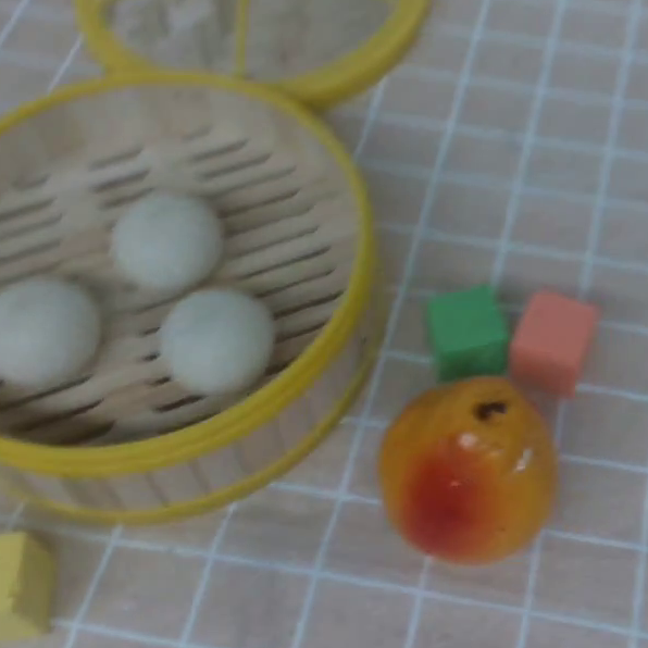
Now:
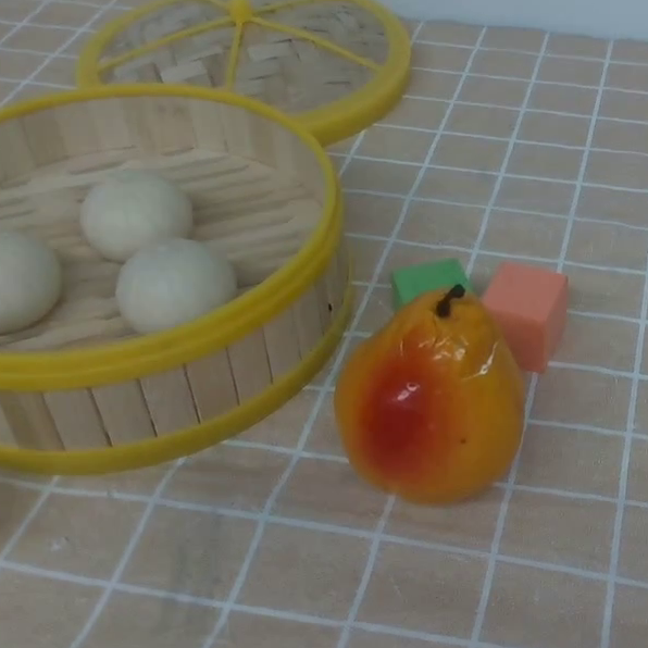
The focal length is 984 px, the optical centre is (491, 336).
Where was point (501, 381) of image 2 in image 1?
[538, 469]
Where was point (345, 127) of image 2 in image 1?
[361, 79]
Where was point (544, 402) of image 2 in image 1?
[572, 435]
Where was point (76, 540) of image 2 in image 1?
[147, 594]
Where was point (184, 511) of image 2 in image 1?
[242, 562]
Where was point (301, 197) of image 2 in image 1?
[326, 205]
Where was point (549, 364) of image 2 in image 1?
[577, 388]
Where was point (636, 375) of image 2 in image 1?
out of view
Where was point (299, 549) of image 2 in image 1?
[350, 602]
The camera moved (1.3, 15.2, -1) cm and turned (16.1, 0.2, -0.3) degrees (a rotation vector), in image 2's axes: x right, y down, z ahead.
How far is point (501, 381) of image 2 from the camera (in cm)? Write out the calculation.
Same point in image 1: (538, 469)
Lens distortion: small
Without the rotation = (538, 469) rotated by (-16.1, -0.2, 0.3) degrees = (537, 770)
Disparity in y = 770 - 381 = 389 px
Pixels from centre = 770 - 336 = 434 px
Depth = (focal length * move down - pixels from centre * move ahead) / disparity = (984 * 15.2 - 434 * (-1)) / 389 = (14956.8 - (-434)) / 389 = 15390.8 / 389 = 39.6 cm
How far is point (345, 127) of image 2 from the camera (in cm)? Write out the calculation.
Same point in image 1: (361, 79)
Lens distortion: small
Without the rotation = (361, 79) rotated by (-16.1, -0.2, 0.3) degrees = (362, 360)
Disparity in y = 360 - 127 = 233 px
Pixels from centre = 360 - 336 = 24 px
Depth = (focal length * move down - pixels from centre * move ahead) / disparity = (984 * 15.2 - 24 * (-1)) / 233 = (14956.8 - (-24)) / 233 = 14980.8 / 233 = 64.3 cm
